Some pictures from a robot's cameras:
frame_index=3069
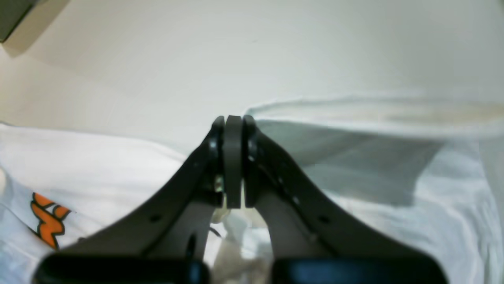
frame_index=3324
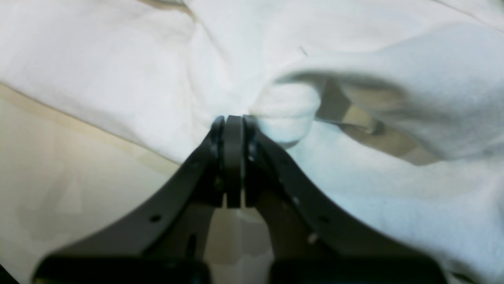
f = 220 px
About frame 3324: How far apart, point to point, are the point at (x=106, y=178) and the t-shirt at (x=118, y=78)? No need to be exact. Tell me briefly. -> The distance is about 3in.
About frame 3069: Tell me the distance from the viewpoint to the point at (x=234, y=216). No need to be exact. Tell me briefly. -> About 8in from the camera.
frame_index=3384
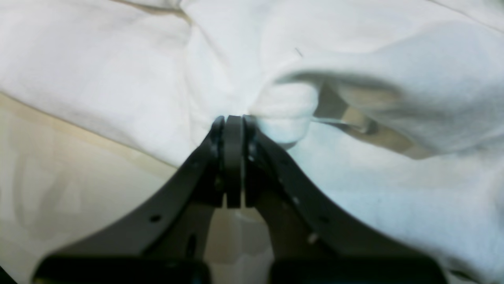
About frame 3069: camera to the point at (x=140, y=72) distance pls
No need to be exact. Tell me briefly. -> The camera is 11in from the point at (x=140, y=72).
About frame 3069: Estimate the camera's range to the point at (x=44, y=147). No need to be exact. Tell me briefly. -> Roughly 10in from the viewpoint.
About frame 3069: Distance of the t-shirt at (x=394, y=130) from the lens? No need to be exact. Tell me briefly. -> I'd estimate 8in.
